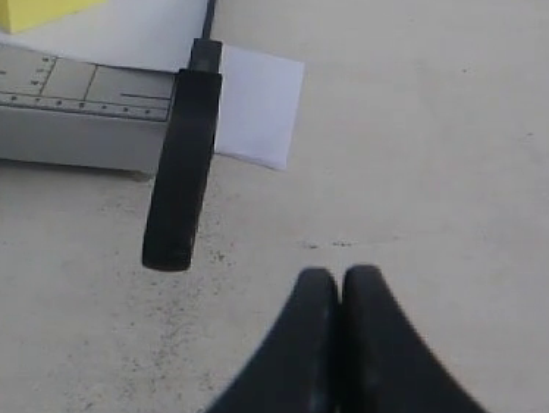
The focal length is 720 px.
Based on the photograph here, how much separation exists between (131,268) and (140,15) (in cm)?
15.6

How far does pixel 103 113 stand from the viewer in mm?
350

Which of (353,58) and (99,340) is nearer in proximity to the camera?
(99,340)

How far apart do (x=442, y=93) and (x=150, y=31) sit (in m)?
0.191

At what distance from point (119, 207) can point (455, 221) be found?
0.171 metres

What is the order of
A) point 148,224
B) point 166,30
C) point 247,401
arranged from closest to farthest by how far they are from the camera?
point 247,401
point 148,224
point 166,30

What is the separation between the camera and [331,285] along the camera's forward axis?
0.361ft

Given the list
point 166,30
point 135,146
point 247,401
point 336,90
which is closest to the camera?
point 247,401

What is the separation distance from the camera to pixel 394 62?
0.483m

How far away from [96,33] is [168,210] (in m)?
0.169

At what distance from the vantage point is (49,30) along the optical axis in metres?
0.392

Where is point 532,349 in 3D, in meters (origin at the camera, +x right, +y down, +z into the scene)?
(0.116, 0.064, 0.327)

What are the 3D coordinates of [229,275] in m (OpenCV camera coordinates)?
(-0.020, 0.031, 0.338)

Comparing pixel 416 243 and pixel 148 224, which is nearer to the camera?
pixel 148 224

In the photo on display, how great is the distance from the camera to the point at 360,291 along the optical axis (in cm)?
10.7

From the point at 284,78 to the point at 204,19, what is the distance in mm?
68

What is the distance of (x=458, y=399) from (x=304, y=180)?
31.1 cm

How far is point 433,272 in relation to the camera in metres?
0.352

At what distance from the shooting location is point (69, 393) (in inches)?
11.46

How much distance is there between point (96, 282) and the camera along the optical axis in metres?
0.328

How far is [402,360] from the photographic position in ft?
0.290

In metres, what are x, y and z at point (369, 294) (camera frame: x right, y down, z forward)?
(0.014, 0.013, 0.106)
